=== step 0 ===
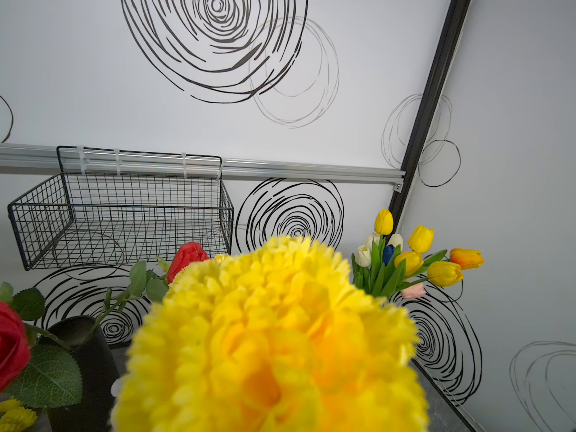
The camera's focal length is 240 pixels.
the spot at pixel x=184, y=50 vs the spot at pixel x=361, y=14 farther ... The spot at pixel x=361, y=14.
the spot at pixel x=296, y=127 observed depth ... 22.1 inches.
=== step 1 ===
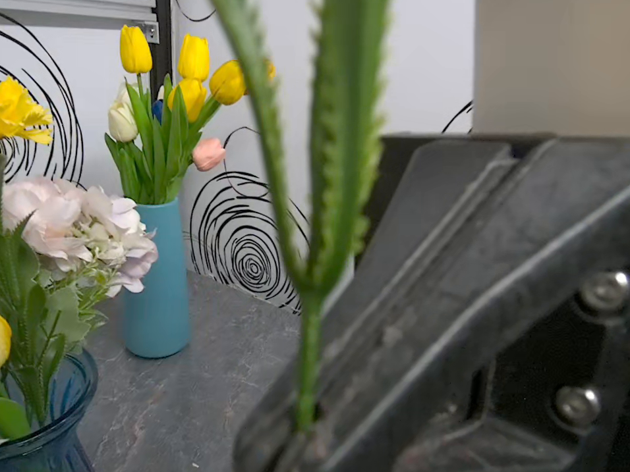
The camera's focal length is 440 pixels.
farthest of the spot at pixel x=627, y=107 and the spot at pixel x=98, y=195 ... The spot at pixel x=98, y=195.
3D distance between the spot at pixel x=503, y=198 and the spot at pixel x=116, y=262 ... 11.1 inches.
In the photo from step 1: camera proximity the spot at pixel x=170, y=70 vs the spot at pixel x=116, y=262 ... The spot at pixel x=116, y=262.
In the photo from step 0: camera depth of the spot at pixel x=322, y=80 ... 21.3 inches.
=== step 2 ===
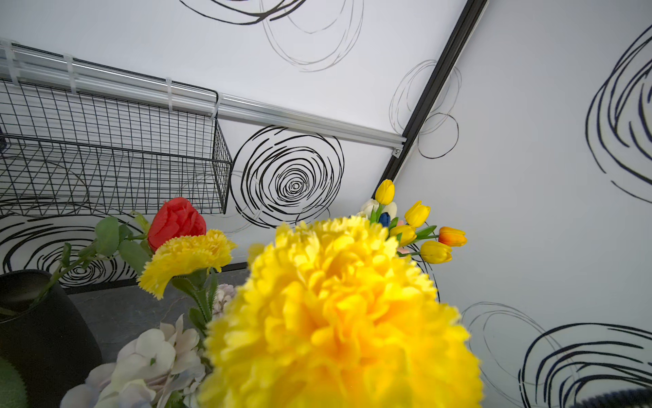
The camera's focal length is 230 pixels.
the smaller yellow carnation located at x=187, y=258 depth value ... 6.9 inches.
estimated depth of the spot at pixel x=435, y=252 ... 13.4 inches.
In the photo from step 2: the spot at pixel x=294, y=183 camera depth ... 24.8 inches.
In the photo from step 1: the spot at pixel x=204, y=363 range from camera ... 24.7 inches.
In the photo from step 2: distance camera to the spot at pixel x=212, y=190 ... 20.9 inches.
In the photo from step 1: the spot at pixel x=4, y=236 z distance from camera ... 9.3 inches.
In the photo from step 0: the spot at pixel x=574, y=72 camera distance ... 16.0 inches.
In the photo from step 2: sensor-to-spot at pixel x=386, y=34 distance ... 19.7 inches.
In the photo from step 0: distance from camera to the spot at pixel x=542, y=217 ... 17.4 inches.
